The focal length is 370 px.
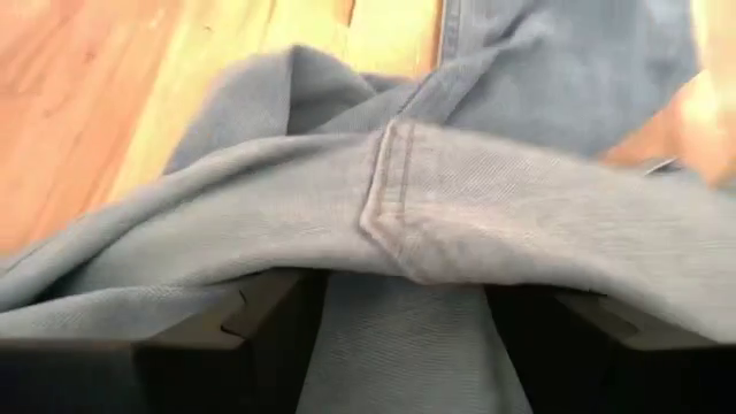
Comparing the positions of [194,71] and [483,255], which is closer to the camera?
[483,255]

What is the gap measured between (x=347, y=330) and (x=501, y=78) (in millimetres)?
164

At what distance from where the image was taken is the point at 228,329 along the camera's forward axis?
0.06 metres

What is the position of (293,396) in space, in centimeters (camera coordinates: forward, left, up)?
(9.1, 1.7, -4.6)

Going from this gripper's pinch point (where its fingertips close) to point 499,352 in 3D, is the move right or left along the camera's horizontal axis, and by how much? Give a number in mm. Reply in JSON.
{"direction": "right", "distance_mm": 31}

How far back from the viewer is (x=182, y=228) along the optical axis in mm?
115

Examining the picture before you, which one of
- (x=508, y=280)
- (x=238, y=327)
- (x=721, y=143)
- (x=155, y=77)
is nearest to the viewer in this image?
(x=238, y=327)

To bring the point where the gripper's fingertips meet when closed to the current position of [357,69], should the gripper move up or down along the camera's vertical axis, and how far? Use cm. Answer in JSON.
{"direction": "up", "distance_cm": 9.6}

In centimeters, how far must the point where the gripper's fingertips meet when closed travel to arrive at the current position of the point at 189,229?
6.6

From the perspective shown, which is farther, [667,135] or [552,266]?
[667,135]

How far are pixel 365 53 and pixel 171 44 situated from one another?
0.10 metres

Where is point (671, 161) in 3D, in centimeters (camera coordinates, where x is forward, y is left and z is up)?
(23.6, -19.4, 3.0)

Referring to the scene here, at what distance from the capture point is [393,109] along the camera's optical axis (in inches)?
7.04

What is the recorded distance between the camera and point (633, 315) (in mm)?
68

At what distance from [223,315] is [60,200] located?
0.14 meters

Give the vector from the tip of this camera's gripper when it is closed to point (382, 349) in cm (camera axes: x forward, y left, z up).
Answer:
(0.4, 0.5, -2.4)

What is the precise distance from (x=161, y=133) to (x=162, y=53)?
44 mm

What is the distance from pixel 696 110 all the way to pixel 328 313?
30.3 cm

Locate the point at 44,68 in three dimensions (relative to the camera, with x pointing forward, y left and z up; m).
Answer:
(0.173, 0.150, 0.065)

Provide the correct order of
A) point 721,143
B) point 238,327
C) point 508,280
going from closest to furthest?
1. point 238,327
2. point 508,280
3. point 721,143

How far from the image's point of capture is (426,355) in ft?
0.37

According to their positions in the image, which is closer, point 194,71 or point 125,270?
point 125,270

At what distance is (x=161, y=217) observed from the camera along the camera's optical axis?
4.74 inches

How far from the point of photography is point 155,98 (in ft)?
0.59

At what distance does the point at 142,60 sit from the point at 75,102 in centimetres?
3.6

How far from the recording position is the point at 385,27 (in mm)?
222

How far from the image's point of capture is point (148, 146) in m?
0.17
